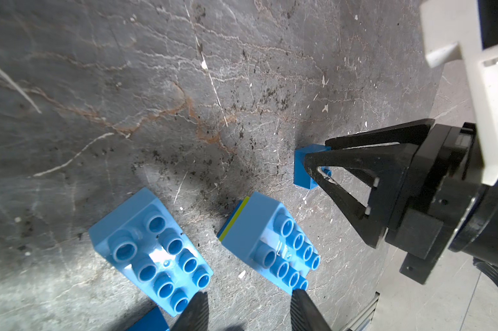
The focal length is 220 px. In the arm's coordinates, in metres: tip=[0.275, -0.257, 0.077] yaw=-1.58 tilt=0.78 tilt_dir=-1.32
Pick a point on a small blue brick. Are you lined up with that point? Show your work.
Small blue brick: pixel (138, 236)
Spot straight below the gripper: (199, 261)
Gap right in the picture ≈ -0.029 m
Gap up in the picture ≈ 0.026 m
Picture right, in the arm's axes = (cos(yaw), sin(yaw)) = (cos(-1.58), sin(-1.58)) = (-0.009, -1.000)
Picture up, in the arm's axes = (-sin(yaw), cos(yaw)) = (1.000, -0.009)
Move = gap right × picture right + gap up × picture up = -0.029 × (-0.009, -1.000) + 0.026 × (1.000, -0.009) = (0.026, 0.029) m
Goal = tip + move = (0.275, -0.257) + (0.026, 0.029) = (0.301, -0.228) m
Distance to move = √(0.026² + 0.029²) = 0.039 m
Lined up (within 0.02 m)? 0.039 ≥ 0.02, so no
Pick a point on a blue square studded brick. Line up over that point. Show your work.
Blue square studded brick: pixel (261, 235)
Spot straight below the gripper: (199, 261)
Gap right in the picture ≈ 0.016 m
Gap up in the picture ≈ 0.024 m
Picture right, in the arm's axes = (cos(yaw), sin(yaw)) = (cos(-1.58), sin(-1.58)) = (-0.009, -1.000)
Picture up, in the arm's axes = (-sin(yaw), cos(yaw)) = (1.000, -0.009)
Move = gap right × picture right + gap up × picture up = 0.016 × (-0.009, -1.000) + 0.024 × (1.000, -0.009) = (0.024, -0.016) m
Goal = tip + move = (0.275, -0.257) + (0.024, -0.016) = (0.299, -0.273) m
Distance to move = √(0.024² + (-0.016)²) = 0.029 m
Lined up already (within 0.02 m)? 0.029 ≥ 0.02, so no
